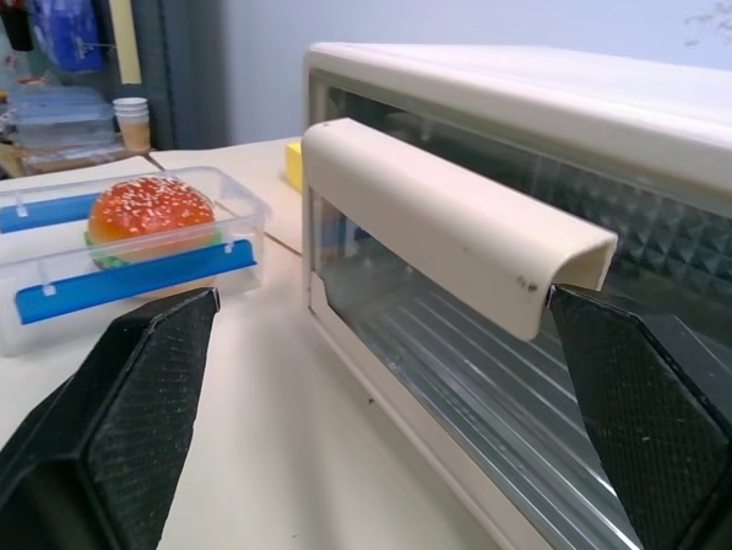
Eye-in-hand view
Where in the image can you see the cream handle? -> x=449, y=226
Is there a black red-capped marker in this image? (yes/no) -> No.
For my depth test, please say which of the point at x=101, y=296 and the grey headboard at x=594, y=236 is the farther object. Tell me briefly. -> The camera can't see the grey headboard from here.
